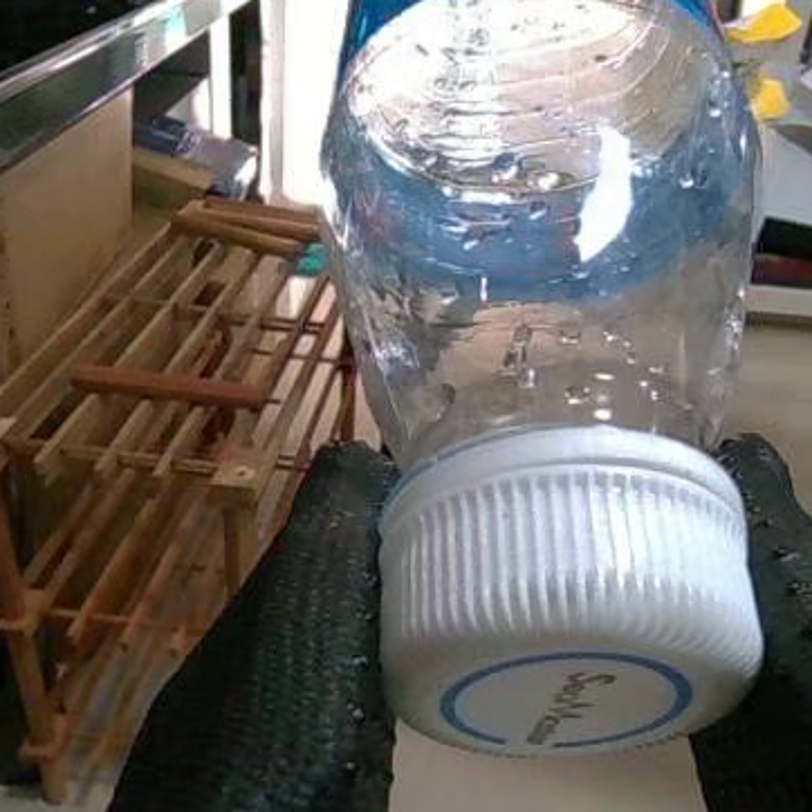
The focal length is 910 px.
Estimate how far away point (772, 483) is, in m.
0.088
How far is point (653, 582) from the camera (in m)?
0.063
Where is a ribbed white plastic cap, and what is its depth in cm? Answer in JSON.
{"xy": [566, 602], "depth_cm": 6.2}
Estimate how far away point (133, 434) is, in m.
0.685
